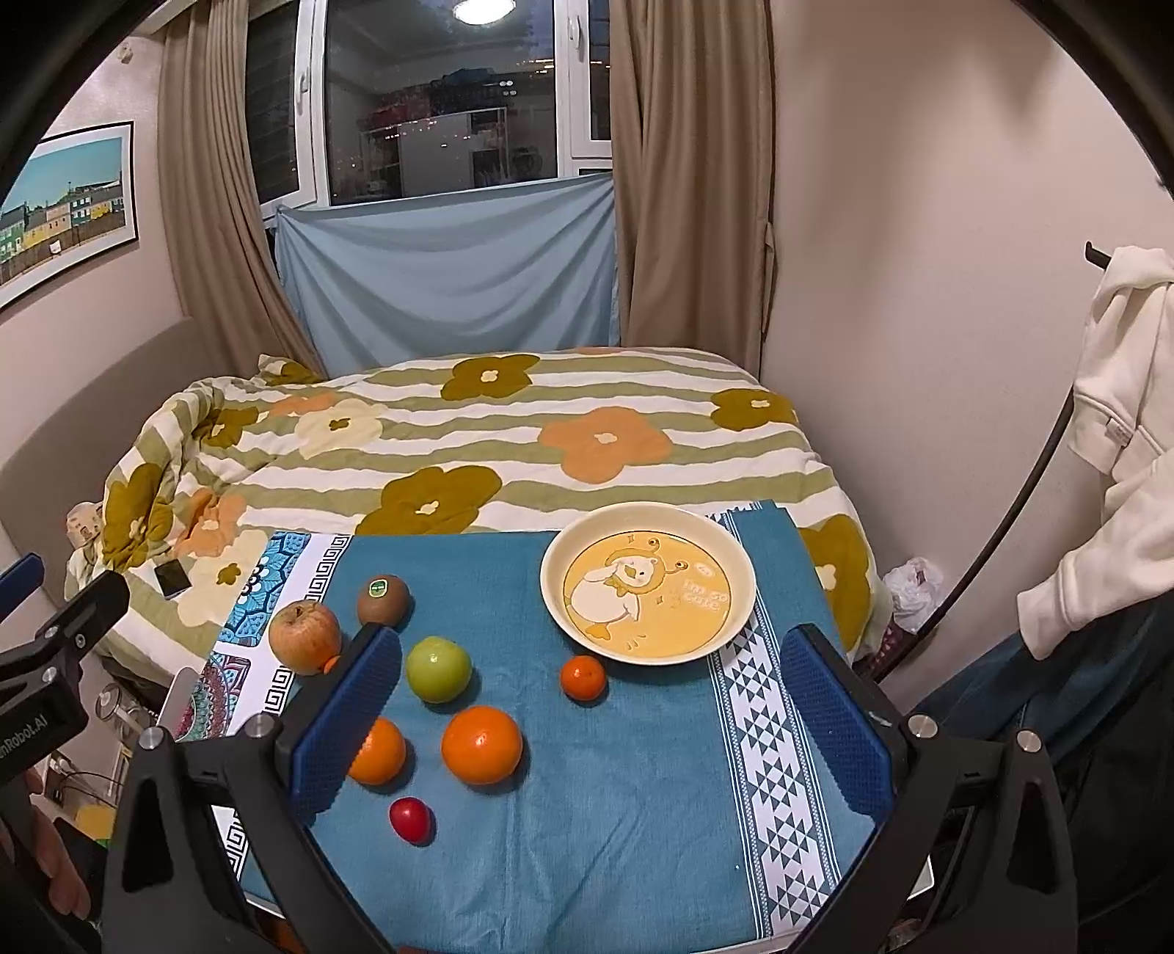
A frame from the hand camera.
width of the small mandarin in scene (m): 0.038
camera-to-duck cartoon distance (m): 0.429
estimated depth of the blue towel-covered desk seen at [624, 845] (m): 0.250
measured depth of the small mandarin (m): 0.335
